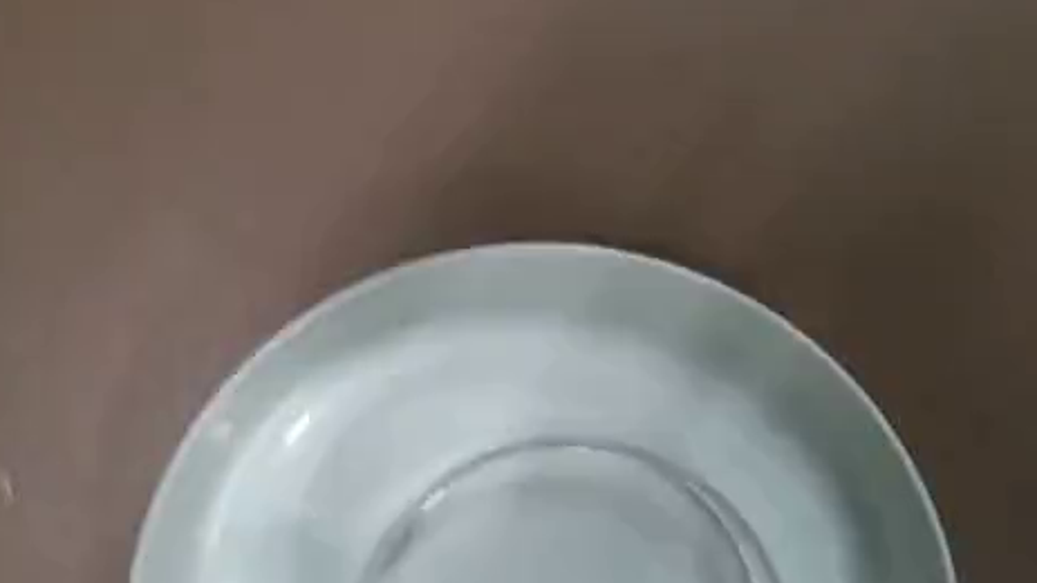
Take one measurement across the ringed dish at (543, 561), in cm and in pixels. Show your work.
Real span ~ 18.1 cm
Edge pixels: (135, 560), (948, 560)
Span in pixels = 948 - 135 = 813 px
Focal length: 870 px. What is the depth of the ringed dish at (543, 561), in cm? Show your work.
Depth = focal length * real span / span in pixels = 870 * 18.1 / 813 = 19.4 cm
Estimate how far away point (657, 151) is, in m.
0.20
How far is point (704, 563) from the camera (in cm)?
20.1
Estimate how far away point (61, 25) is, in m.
0.21
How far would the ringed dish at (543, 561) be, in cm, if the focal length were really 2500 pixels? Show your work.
Depth = focal length * real span / span in pixels = 2500 * 18.1 / 813 = 55.7 cm
